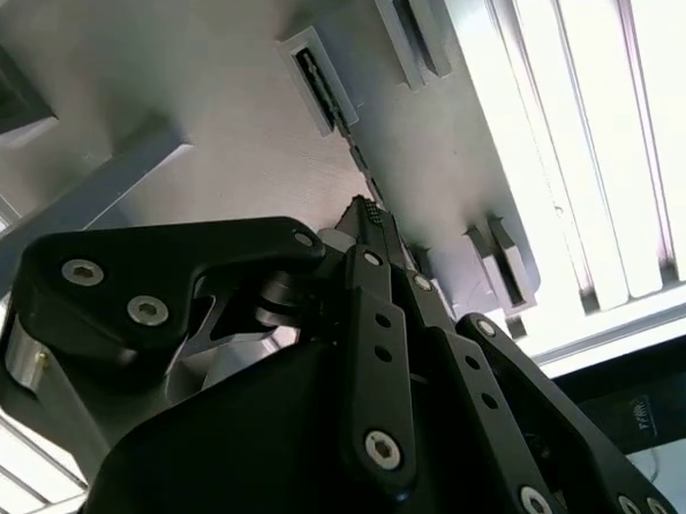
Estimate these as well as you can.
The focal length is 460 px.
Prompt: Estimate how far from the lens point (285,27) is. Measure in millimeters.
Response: 171mm.

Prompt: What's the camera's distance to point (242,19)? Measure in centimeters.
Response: 17.0cm.

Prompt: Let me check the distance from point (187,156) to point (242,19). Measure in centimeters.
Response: 6.0cm.

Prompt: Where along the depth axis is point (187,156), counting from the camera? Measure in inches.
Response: 7.7in.

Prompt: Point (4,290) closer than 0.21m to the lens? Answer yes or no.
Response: Yes.

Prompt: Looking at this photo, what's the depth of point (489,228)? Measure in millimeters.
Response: 212mm.

